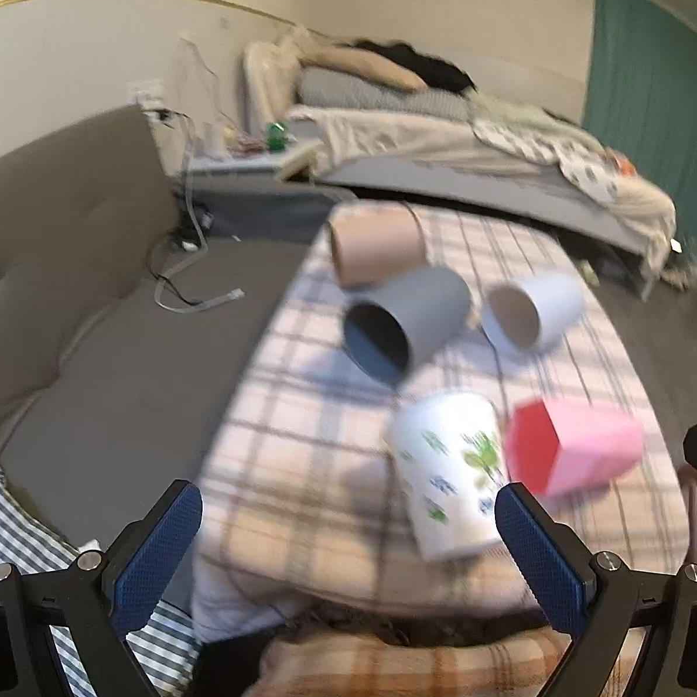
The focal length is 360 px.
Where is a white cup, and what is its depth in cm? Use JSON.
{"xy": [533, 315], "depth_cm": 27.4}
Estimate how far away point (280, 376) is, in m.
0.287
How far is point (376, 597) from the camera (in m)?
0.179
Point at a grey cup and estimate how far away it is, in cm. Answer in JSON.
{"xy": [407, 324], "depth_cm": 24.2}
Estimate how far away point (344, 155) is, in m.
1.353
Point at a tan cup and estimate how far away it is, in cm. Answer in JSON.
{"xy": [375, 245], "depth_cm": 33.1}
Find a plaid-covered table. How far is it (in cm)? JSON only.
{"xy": [302, 427], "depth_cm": 25.4}
